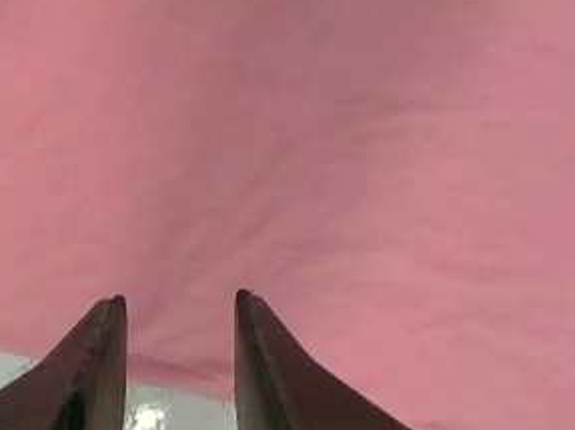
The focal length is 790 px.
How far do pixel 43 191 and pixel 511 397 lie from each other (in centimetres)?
23.2

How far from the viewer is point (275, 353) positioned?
114 millimetres

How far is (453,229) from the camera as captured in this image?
1.064 ft

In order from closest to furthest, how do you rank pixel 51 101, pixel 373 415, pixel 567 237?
1. pixel 373 415
2. pixel 51 101
3. pixel 567 237

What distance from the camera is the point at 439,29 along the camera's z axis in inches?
11.24

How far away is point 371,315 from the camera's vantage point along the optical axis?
1.097 feet

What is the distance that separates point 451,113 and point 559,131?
0.05 meters

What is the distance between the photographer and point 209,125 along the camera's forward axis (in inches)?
11.03

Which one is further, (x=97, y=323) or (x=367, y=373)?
(x=367, y=373)

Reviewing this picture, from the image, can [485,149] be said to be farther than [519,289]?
No

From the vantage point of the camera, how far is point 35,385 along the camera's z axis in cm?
9.7

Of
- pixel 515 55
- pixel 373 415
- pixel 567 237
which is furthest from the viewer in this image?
pixel 567 237

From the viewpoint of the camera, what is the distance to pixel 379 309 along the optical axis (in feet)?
1.09

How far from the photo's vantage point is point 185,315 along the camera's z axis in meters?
0.31

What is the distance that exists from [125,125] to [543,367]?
22.1 centimetres

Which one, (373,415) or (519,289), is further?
(519,289)

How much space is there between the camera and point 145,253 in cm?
29.7

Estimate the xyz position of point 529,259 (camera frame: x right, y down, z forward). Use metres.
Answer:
(0.099, 0.018, 0.339)

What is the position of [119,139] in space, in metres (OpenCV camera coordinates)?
(-0.060, -0.027, 0.274)

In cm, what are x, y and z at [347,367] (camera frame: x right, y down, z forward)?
(2.5, 6.6, 34.4)

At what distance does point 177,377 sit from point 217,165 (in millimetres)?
96

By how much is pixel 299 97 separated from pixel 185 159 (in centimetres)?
4.7

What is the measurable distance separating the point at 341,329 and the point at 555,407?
120 millimetres
